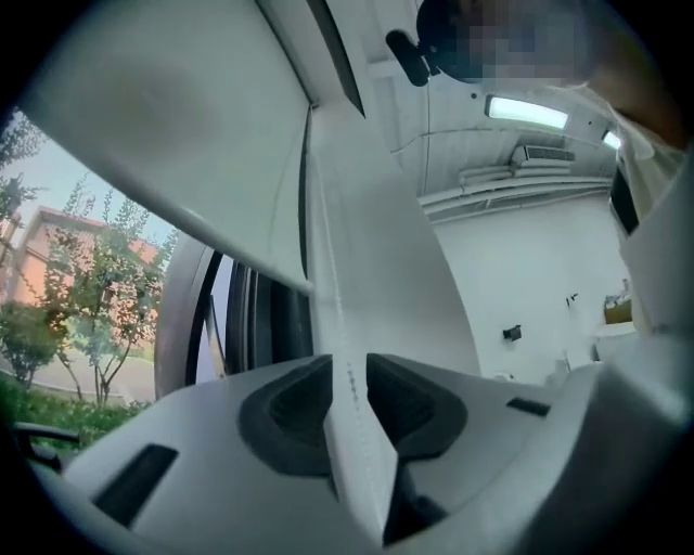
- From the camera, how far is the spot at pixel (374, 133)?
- Around 388 mm.
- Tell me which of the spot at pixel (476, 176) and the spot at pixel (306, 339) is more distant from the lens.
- The spot at pixel (476, 176).
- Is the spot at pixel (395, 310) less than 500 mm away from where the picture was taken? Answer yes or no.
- Yes.
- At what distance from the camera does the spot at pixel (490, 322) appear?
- Around 1359 mm.
